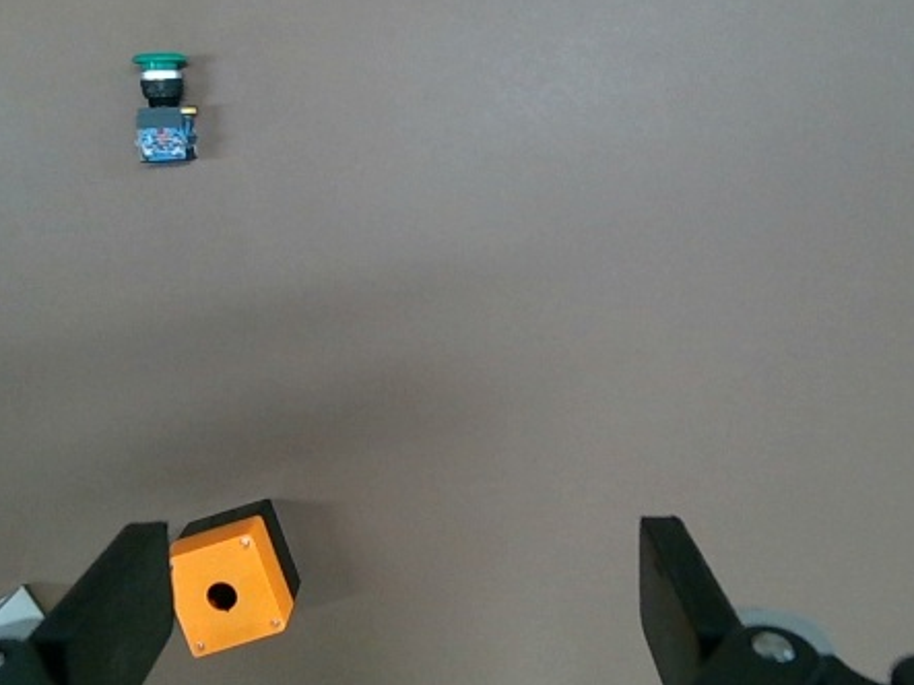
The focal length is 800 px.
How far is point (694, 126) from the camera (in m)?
0.60
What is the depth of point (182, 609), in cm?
57.4
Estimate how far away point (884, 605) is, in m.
0.64
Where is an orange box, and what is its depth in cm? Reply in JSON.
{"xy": [232, 580], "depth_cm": 57.2}
